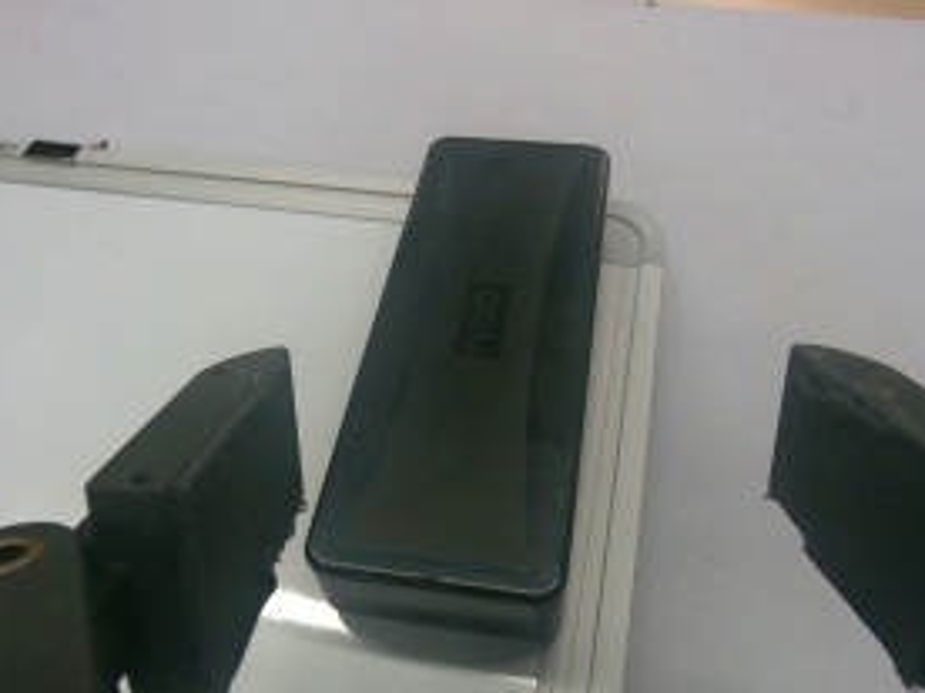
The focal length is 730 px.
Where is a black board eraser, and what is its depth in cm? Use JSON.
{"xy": [444, 517], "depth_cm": 13.8}
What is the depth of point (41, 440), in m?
0.188
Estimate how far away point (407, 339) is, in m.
0.161
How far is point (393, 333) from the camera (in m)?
0.162
